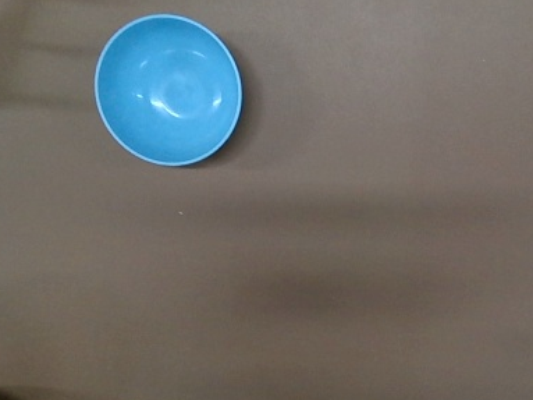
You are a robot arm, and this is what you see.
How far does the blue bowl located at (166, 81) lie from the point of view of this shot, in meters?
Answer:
0.530
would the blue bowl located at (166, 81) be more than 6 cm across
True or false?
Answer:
True
